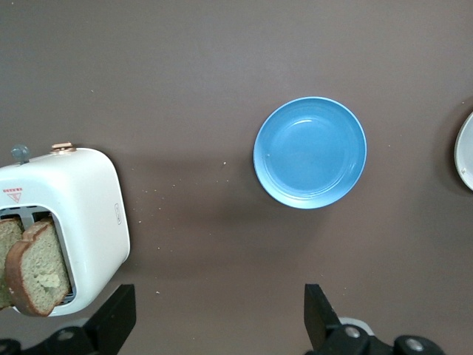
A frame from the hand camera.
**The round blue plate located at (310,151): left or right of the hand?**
I'd say right.

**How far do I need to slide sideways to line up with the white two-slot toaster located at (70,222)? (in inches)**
Something like 8.4 inches left.

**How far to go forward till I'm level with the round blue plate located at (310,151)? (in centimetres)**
Something like 35.9 centimetres.

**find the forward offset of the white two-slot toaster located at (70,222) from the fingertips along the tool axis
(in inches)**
8.3 inches more.

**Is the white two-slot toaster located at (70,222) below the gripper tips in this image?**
No.

